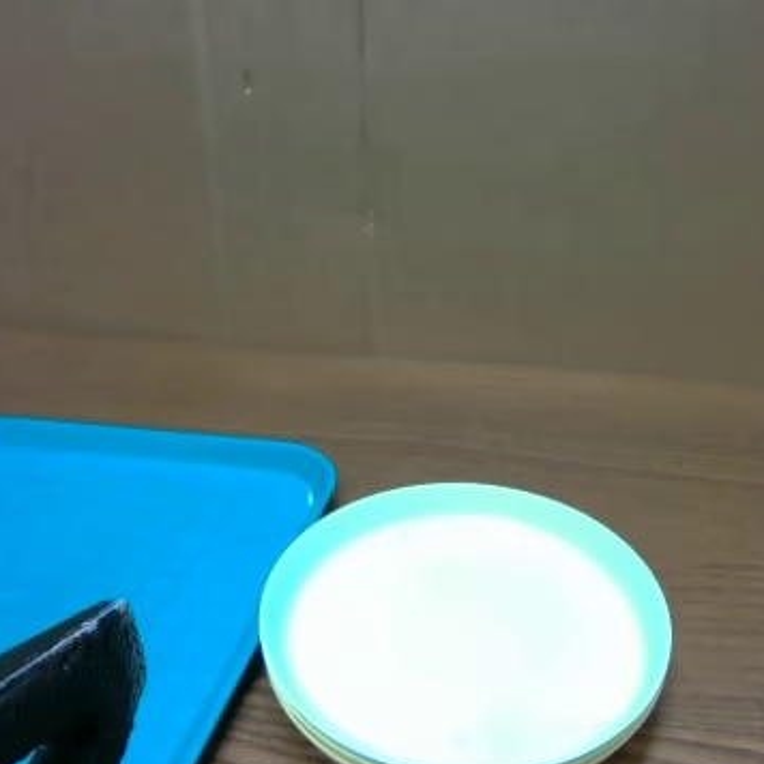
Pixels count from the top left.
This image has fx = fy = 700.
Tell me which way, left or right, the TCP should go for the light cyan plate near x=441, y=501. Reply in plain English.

For the light cyan plate near x=441, y=501, it's left.

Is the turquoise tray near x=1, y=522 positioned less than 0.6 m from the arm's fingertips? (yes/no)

yes

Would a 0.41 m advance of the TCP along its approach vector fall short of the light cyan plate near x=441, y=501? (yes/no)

no

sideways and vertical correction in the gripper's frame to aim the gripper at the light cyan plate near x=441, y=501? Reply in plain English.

It's 0.019 m to the left and 0.156 m down.

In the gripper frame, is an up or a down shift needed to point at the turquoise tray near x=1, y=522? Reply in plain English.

In the gripper frame, the vertical direction toward the turquoise tray near x=1, y=522 is down.

